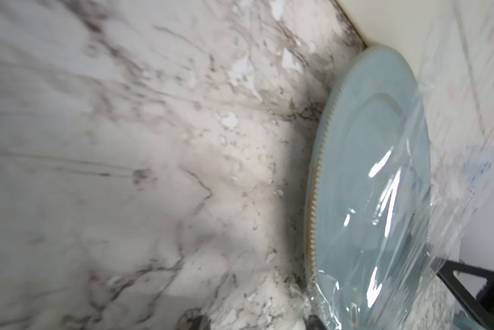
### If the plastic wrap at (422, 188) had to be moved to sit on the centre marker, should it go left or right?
left

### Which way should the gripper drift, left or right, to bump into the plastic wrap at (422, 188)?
right

